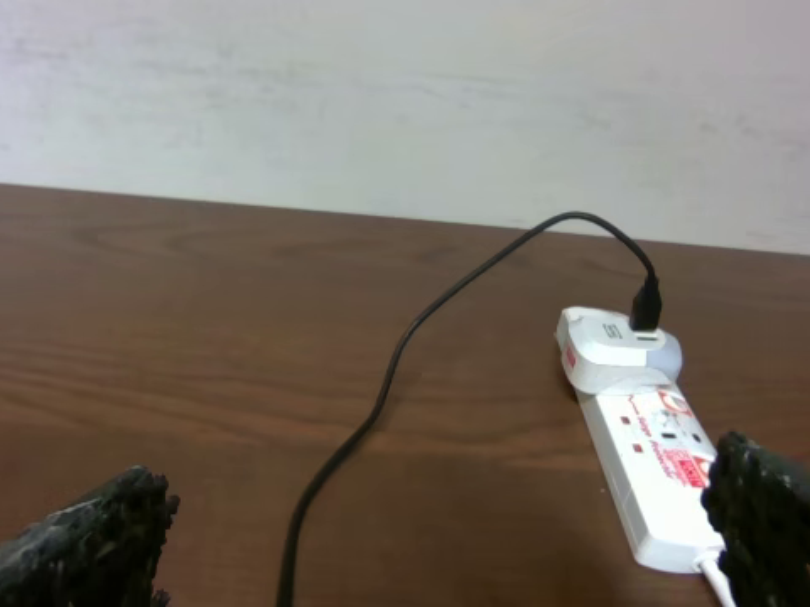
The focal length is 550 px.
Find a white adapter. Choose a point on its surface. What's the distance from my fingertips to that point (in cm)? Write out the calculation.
Where the fingertips would meet: at (415, 501), depth ≈ 9.5 cm
White adapter: at (621, 363), depth ≈ 33.3 cm
Forward = object depth − fingertip depth = 33.3 − 9.5 = 23.8 cm
Right of the fingertips ≈ 12.5 cm
Down from the fingertips ≈ 0.3 cm
Total distance = √(forward² + right² + down²) = √(23.8² + 12.5² + 0.3²) = 26.9 cm
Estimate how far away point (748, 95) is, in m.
0.547
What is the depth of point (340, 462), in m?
0.312
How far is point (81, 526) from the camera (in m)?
0.076
